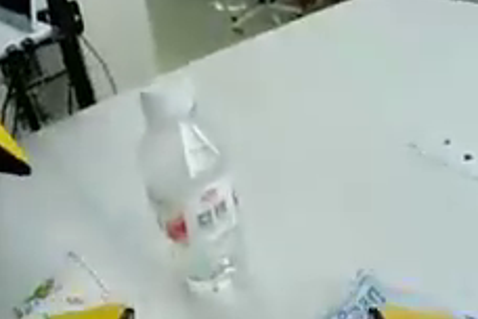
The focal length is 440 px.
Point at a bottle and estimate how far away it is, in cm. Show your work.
Pixel: (187, 179)
Opposite edges: (152, 201), (229, 175)
Apparent size = sqrt((229 - 152)**2 + (201 - 175)**2) = 81 px
True size ~ 5.4 cm
Depth = focal length * true size / apparent size = 440 * 5.4 / 81 = 29.3 cm
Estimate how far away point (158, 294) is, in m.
0.335
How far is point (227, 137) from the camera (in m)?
0.541
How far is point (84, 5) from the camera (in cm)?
198.2
